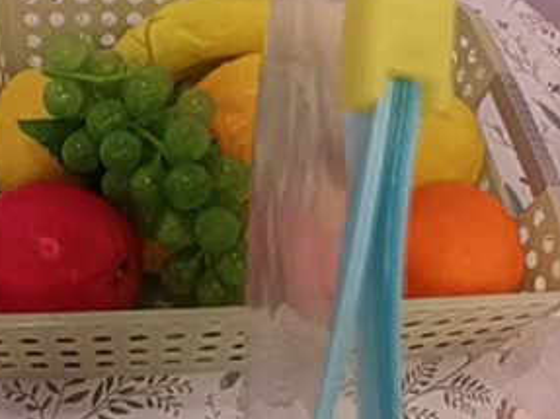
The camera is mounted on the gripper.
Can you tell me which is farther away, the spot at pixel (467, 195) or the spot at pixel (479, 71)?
The spot at pixel (479, 71)

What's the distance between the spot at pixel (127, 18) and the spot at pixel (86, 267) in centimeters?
About 17.1cm

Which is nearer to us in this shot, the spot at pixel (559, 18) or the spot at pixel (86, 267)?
The spot at pixel (86, 267)

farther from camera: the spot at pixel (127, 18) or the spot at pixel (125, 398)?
The spot at pixel (127, 18)

